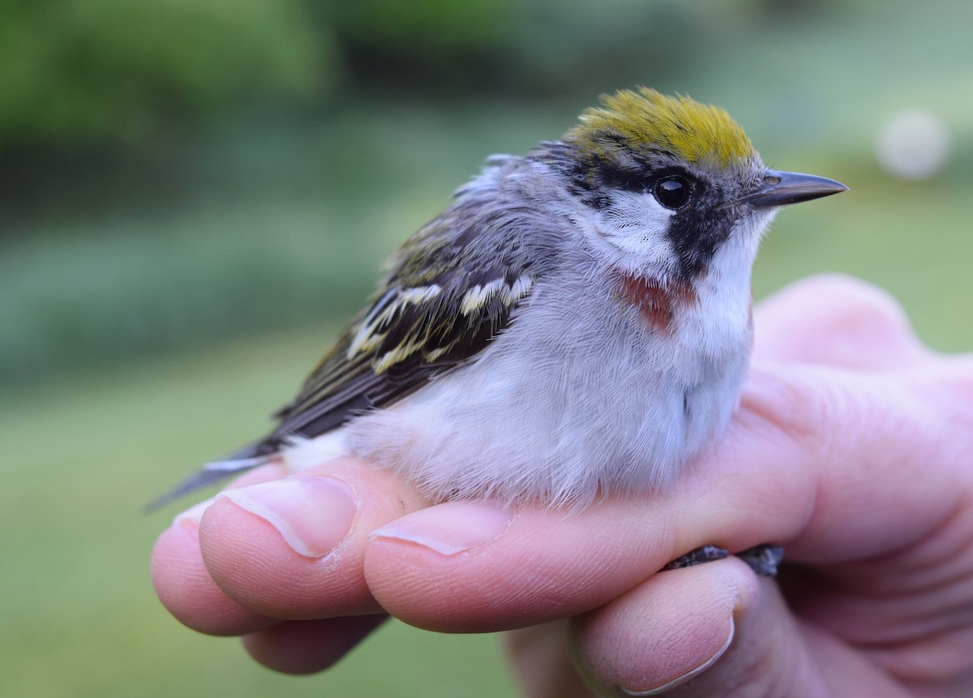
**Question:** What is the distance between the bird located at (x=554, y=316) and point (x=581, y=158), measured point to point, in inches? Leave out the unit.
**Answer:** 0.9

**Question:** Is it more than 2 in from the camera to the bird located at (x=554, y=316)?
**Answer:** Yes.

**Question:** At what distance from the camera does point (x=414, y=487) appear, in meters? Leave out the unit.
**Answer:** 0.138

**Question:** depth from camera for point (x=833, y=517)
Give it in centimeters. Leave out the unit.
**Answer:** 13.6

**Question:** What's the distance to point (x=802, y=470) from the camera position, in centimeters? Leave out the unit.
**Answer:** 13.5

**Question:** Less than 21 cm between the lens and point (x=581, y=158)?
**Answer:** Yes.

